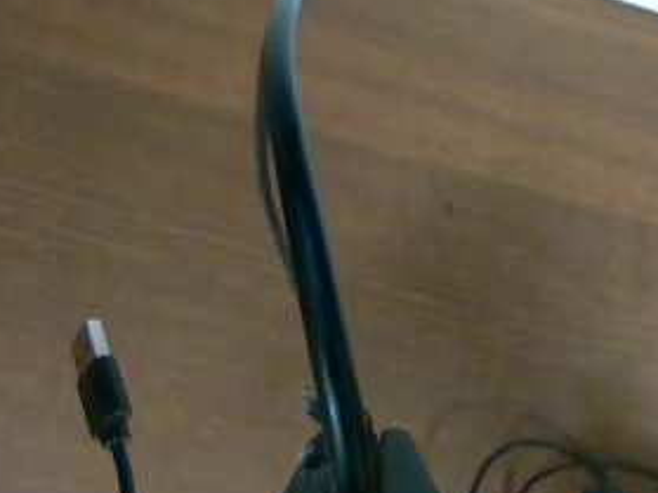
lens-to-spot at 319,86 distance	47.7 cm
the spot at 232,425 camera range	44.1 cm
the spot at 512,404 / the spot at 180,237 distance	22.1 cm
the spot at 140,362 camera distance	44.0 cm
